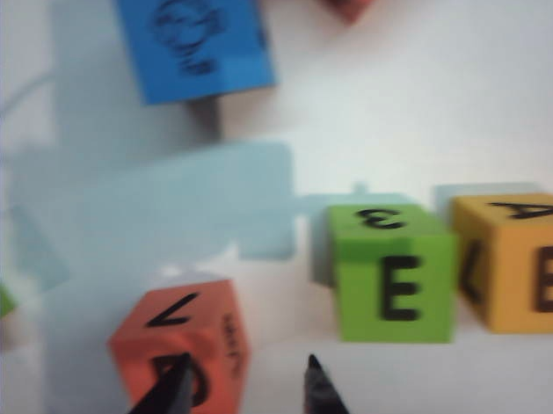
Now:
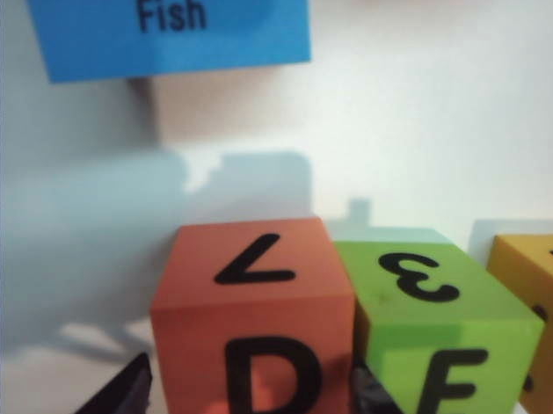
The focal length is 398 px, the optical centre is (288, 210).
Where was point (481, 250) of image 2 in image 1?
[444, 209]
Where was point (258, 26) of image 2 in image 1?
[243, 65]
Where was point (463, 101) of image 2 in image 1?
[408, 98]
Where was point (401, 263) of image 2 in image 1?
[372, 213]
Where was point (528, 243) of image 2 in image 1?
[476, 198]
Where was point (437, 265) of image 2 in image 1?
[398, 213]
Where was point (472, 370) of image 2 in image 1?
[411, 273]
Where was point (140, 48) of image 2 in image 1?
[186, 83]
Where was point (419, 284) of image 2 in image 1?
[379, 222]
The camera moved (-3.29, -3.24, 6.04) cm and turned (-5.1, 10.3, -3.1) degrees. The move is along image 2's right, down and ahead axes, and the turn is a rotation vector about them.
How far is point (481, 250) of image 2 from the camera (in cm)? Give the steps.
Same point in image 1: (444, 209)
Lens distortion: small
Without the rotation = (444, 209) rotated by (5.1, -10.3, 3.1) degrees = (367, 181)
Disparity in x = 367 - 481 = -114 px
Pixels from centre = 367 - 288 = 79 px
Depth = (focal length * move right - pixels from centre * move ahead) / disparity = (398 * (-3.29) - 79 * 6.04) / (-114) = (-1309.42 - 477.16) / (-114) = -1786.58 / (-114) = 15.7 cm
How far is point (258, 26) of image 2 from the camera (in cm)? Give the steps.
Same point in image 1: (243, 65)
Lens distortion: small
Without the rotation = (243, 65) rotated by (5.1, -10.3, 3.1) degrees = (175, 13)
Disparity in x = 175 - 258 = -83 px
Pixels from centre = 175 - 288 = -113 px
Depth = (focal length * move right - pixels from centre * move ahead) / disparity = (398 * (-3.29) - (-113) * 6.04) / (-83) = (-1309.42 - (-682.52)) / (-83) = -626.9 / (-83) = 7.6 cm
